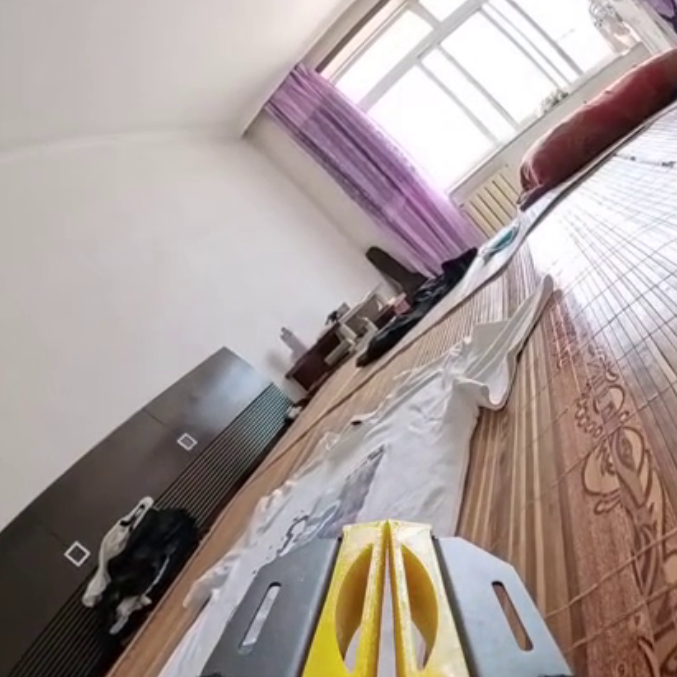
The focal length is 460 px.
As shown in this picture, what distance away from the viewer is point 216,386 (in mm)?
2595

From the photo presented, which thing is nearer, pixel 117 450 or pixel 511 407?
pixel 511 407

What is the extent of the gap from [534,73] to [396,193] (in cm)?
177.4

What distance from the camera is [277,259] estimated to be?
389.7cm

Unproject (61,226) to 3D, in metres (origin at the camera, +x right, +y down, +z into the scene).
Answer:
(-1.752, -0.800, 2.732)

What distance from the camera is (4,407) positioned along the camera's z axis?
1.823 metres

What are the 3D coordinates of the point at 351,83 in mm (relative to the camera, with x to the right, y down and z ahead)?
(74, -2632, 4522)

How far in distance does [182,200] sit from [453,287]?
9.167 feet

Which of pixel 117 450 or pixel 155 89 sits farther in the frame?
pixel 155 89

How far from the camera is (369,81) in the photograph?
14.633ft

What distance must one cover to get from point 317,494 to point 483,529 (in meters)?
0.475

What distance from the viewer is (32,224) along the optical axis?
2591 mm

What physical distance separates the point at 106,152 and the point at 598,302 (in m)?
4.021

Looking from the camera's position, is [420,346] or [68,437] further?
[68,437]

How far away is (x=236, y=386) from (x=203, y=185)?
2138 millimetres

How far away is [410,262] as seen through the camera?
15.687 feet

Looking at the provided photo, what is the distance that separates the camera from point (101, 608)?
125.6 cm

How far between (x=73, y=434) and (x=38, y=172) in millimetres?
2063

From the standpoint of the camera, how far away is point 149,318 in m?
2.699

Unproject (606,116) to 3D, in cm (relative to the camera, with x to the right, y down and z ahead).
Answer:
(73.7, -69.7, 116.6)

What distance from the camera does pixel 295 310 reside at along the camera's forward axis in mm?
3619

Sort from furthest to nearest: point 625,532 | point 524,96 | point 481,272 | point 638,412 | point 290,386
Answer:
1. point 524,96
2. point 290,386
3. point 481,272
4. point 638,412
5. point 625,532

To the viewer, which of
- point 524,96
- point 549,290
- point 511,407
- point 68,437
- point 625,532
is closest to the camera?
point 625,532
